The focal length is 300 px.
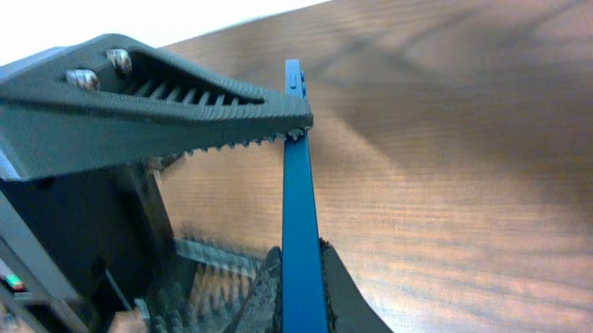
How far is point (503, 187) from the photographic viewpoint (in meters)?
0.251

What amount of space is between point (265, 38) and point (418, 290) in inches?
13.02

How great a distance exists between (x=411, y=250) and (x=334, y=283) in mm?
219

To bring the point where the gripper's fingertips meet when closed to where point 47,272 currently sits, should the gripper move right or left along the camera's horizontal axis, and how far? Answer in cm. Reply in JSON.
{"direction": "left", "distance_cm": 7.3}

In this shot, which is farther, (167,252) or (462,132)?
(462,132)

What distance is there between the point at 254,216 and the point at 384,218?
13.5cm

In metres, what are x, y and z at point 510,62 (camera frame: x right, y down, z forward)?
(0.199, -0.095, 0.274)

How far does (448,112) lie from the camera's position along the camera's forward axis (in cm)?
28.1

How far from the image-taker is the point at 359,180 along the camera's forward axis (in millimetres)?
295

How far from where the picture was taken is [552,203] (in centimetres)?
23.6

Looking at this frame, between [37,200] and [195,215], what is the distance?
27.9 cm

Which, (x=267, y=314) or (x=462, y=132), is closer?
(x=267, y=314)

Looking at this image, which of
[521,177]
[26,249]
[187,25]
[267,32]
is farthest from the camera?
[187,25]

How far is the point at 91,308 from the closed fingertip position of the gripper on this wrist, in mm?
84

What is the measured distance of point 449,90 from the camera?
286 mm

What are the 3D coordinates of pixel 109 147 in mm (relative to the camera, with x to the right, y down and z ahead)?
(-48, -5, 78)

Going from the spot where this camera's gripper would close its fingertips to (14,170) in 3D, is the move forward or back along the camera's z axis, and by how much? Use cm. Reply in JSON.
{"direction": "back", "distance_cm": 2.5}

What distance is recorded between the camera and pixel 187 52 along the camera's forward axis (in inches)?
16.82

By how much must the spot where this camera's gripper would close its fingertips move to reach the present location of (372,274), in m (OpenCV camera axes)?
(0.071, 0.063, 0.175)

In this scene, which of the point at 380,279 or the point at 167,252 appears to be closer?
the point at 167,252

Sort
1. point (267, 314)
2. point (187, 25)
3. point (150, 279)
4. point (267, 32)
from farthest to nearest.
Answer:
1. point (187, 25)
2. point (267, 32)
3. point (150, 279)
4. point (267, 314)

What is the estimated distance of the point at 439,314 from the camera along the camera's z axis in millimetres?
244

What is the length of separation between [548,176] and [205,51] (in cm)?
40.8

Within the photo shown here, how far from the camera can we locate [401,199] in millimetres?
277

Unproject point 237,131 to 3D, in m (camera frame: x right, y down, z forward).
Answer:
(-0.017, -0.010, 0.094)

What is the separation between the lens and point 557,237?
0.754ft

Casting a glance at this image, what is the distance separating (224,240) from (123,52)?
26.4cm
